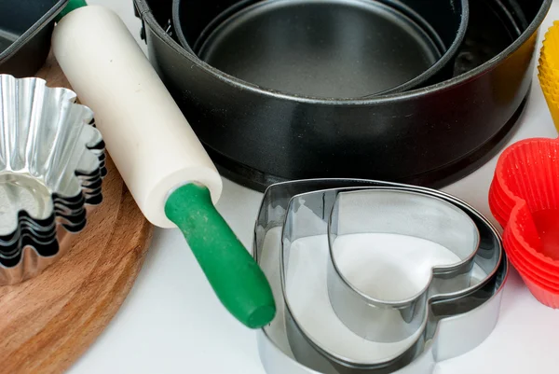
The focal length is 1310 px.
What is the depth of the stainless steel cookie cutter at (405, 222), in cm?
73.5
